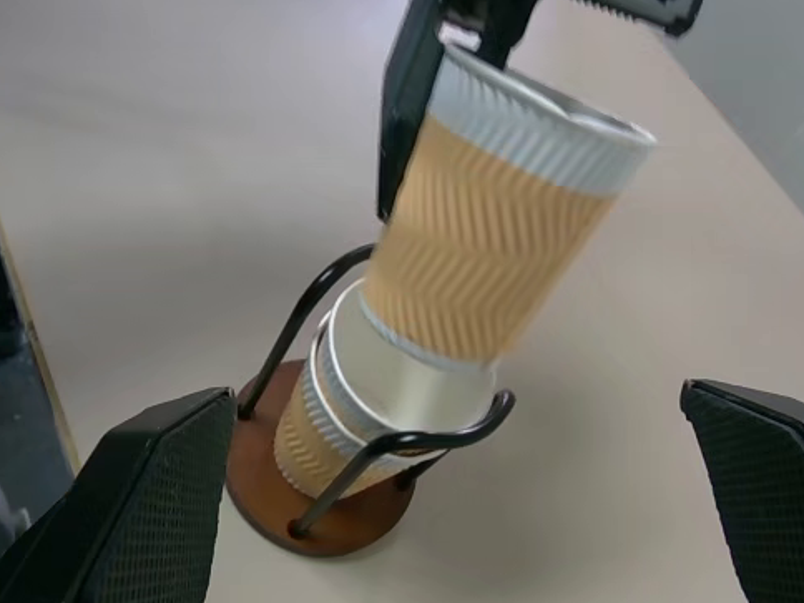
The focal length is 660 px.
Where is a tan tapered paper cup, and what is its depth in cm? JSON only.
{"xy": [520, 168], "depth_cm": 17.6}
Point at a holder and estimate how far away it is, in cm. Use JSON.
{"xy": [291, 517], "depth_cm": 31.1}
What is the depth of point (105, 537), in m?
0.063
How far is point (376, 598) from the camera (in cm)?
31.3
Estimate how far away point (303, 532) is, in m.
0.302
